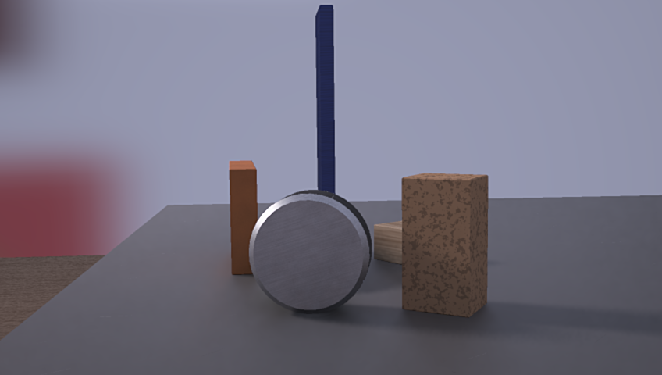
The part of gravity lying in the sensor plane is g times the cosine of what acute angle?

6°

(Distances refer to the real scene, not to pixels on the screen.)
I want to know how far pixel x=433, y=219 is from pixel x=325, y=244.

3.0 inches

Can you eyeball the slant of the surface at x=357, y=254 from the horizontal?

90°

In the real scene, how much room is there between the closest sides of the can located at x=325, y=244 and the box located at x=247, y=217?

3.8 inches

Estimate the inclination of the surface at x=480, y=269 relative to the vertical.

0°

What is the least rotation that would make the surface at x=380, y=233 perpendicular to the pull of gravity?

90°

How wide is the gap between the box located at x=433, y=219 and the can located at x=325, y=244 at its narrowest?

0.9 inches

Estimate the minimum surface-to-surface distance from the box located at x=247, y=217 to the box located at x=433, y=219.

6.3 inches

